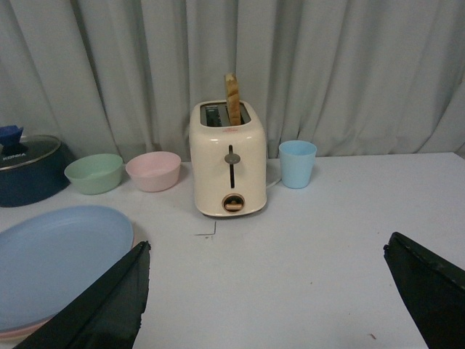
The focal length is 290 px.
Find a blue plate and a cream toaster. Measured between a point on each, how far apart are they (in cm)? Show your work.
Blue plate: at (54, 254), depth ≈ 45.9 cm
Cream toaster: at (228, 153), depth ≈ 46.0 cm
Difference in the image plane ≈ 32.3 cm
Depth difference = 46.0 − 45.9 = 0.1 cm
Total distance = √(difference in the image plane² + depth difference²) = √(32.3² + 0.1²) = 32.3 cm
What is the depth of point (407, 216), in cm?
53.1
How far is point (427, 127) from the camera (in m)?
0.696
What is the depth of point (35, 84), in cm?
61.2
